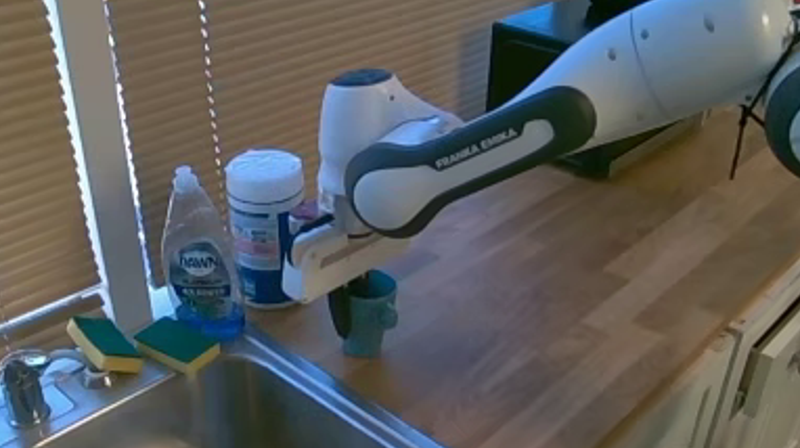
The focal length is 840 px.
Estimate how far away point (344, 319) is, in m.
1.061
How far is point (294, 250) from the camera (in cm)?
94.7
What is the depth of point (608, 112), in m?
0.744
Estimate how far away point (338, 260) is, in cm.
99.0
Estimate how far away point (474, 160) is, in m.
0.780
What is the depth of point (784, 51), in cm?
69.2
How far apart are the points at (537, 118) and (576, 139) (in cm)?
4.0
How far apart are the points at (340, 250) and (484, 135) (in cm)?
27.7
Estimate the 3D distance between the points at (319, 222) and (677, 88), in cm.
40.8
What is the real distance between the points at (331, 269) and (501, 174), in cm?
27.8
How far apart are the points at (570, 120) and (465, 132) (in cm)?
9.5
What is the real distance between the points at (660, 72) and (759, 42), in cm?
7.7
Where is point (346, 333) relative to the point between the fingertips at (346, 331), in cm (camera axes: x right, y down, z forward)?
0.0, 0.1, -1.9
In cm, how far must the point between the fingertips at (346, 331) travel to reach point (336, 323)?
2.8
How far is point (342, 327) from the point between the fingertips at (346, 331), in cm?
2.9
